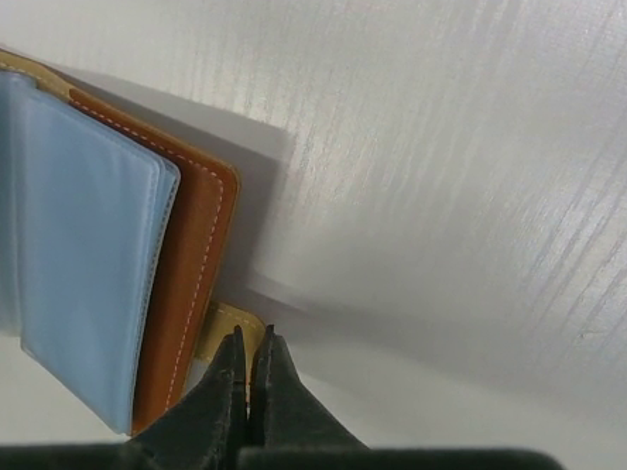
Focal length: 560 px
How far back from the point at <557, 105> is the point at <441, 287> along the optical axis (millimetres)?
24 millimetres
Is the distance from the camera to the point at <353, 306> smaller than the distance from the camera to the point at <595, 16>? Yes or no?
no
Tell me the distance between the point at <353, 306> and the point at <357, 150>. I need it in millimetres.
46 millimetres
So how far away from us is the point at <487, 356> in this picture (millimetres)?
156 millimetres
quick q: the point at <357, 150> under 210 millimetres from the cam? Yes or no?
yes
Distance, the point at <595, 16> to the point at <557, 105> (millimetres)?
19 millimetres
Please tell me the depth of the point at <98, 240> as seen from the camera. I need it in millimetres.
150 millimetres
